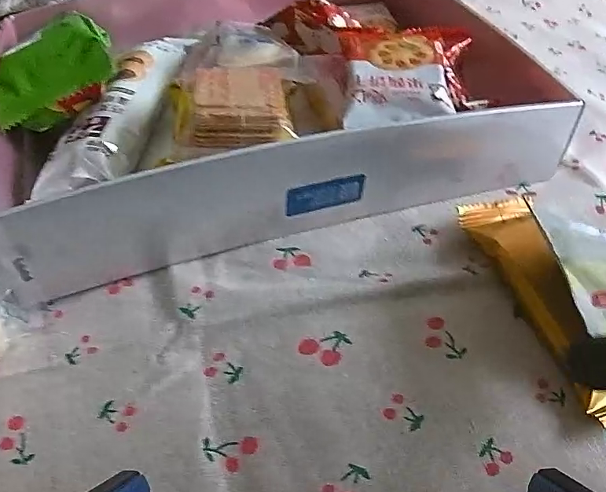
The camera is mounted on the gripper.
Input: The spot at x=387, y=407 or the spot at x=72, y=93: which one is nearer the camera?
Output: the spot at x=387, y=407
Input: does the spot at x=67, y=293 sit closer to the lens than the spot at x=595, y=402 does
Yes or no?
Output: no
Input: What's the distance to the spot at x=221, y=218 from the camera position?
Output: 8 inches
Input: How far is the spot at x=123, y=138 from me, looking through this camera?
Output: 9 inches
Input: Camera distance of the spot at x=306, y=304?
Output: 8 inches
Input: Between the spot at x=306, y=304 and the spot at x=72, y=93, how far is it?
Output: 5 inches
